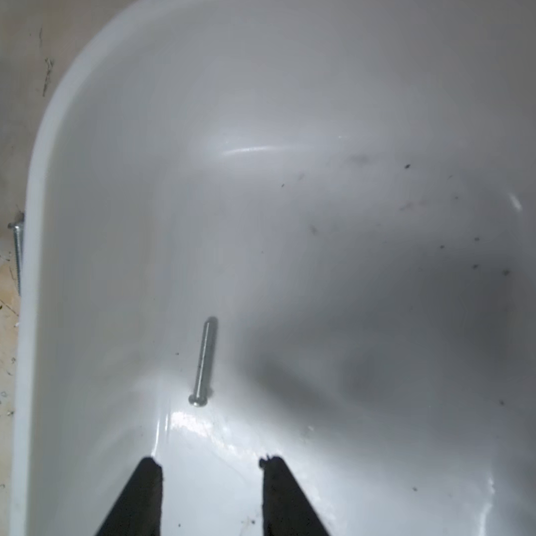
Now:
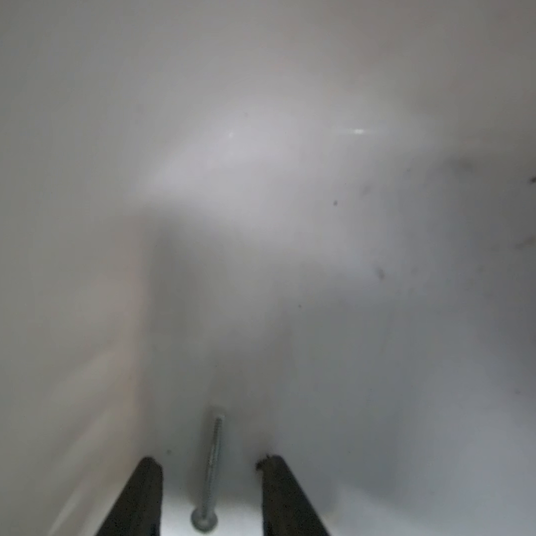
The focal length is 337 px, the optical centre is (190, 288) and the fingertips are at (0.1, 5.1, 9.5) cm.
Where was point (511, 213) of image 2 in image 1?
[395, 187]
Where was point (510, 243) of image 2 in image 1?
[396, 207]
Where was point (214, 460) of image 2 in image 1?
[206, 353]
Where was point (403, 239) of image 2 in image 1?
[327, 206]
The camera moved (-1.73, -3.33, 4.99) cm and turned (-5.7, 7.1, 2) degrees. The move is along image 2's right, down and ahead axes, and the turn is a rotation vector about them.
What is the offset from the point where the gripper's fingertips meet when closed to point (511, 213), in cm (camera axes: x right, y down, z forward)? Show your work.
Same point in image 1: (395, 187)
Lens distortion: small
With the camera's turn undone = (395, 187) rotated by (5.7, -7.1, -2) degrees = (343, 151)
Parallax in x = 343 - 511 = -168 px
Pixels from centre = 343 - 190 = 153 px
Depth = (focal length * move right - pixels from centre * move ahead) / parallax = (337 * (-1.73) - 153 * 4.99) / (-168) = (-583.01 - 763.47) / (-168) = -1346.48 / (-168) = 8.0 cm
Right of the camera = (x - centre x) * depth / focal length = (511 - 190) * 8.0 / 337 = 7.6 cm
Down from the camera = (y - centre y) * depth / focal length = (213 - 288) * 8.0 / 337 = -1.8 cm
From the fingertips = (right, down, depth) - fingertips = (7.6, -1.8, 8.0) - (0.1, 5.1, 9.5) = (7.5, -6.9, -1.5) cm
Would the fingertips close on that exact spot? no
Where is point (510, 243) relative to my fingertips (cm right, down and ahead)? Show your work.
Same point in image 1: (396, 207)
Lens distortion: small
With the camera's turn undone = (396, 207) rotated by (5.7, -7.1, -2) degrees = (344, 171)
Parallax in x = 344 - 510 = -166 px
Pixels from centre = 344 - 190 = 154 px
Depth = (focal length * move right - pixels from centre * move ahead) / parallax = (337 * (-1.73) - 154 * 4.99) / (-166) = (-583.01 - 768.46) / (-166) = -1351.47 / (-166) = 8.1 cm
Right of the camera = (x - centre x) * depth / focal length = (510 - 190) * 8.1 / 337 = 7.7 cm
Down from the camera = (y - centre y) * depth / focal length = (243 - 288) * 8.1 / 337 = -1.1 cm
From the fingertips = (right, down, depth) - fingertips = (7.7, -1.1, 8.1) - (0.1, 5.1, 9.5) = (7.6, -6.2, -1.4) cm
Would the fingertips close on that exact spot? no
